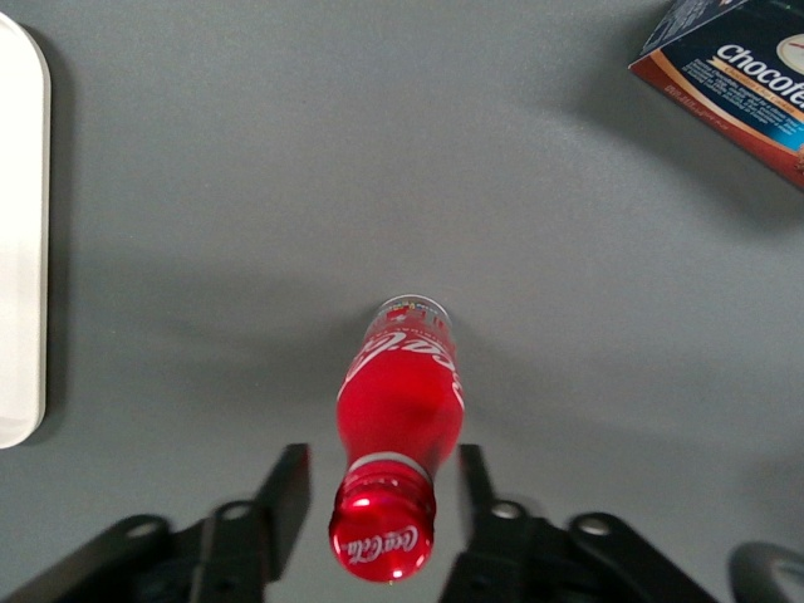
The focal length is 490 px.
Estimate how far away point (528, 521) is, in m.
0.102
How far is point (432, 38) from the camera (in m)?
0.266
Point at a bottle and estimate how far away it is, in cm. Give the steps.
Position in the image: (400, 398)
Endpoints: (340, 435), (455, 442)
Apparent size = √((455 - 340)² + (442 - 435)²) = 115 px
True size ≈ 4.2 cm
Depth = focal length × true size / apparent size = 490 × 4.2 / 115 = 17.9 cm
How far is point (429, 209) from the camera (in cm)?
28.7
